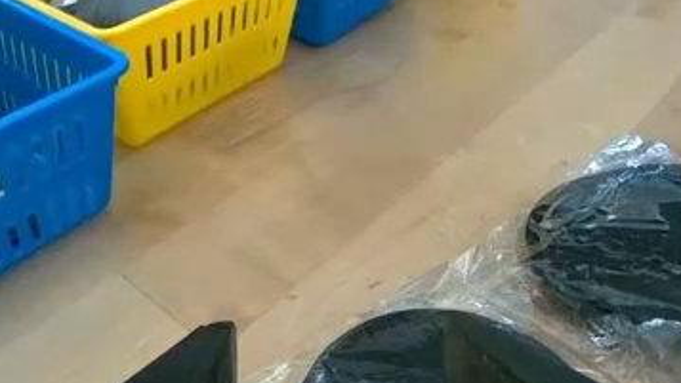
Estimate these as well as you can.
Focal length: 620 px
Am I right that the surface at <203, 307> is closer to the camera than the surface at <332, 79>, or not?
yes

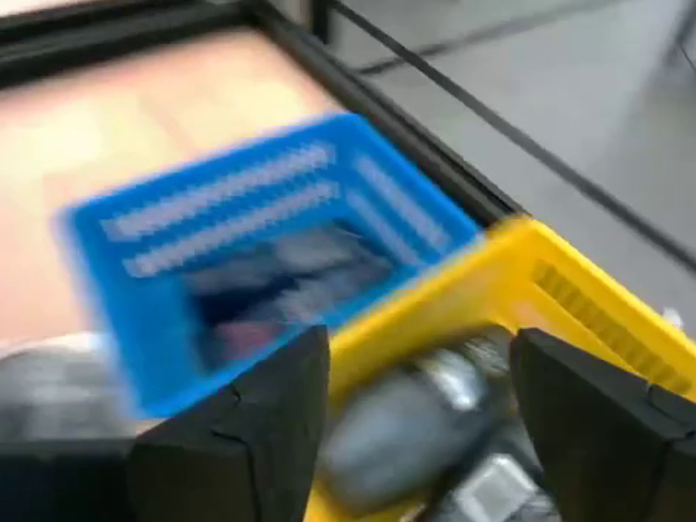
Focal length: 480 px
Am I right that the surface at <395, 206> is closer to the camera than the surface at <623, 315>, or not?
no

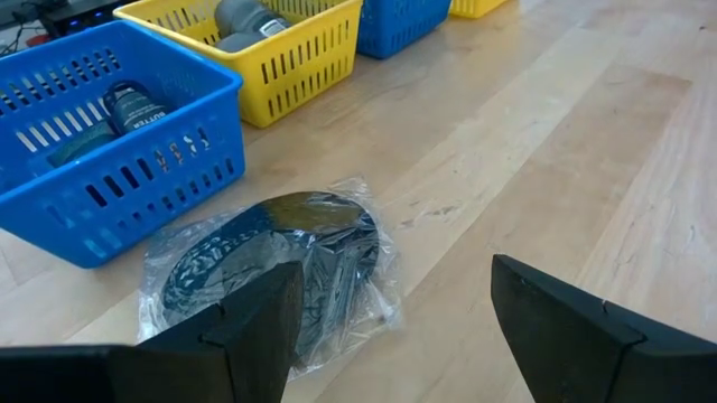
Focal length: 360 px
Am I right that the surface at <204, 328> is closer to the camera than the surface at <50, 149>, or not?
yes

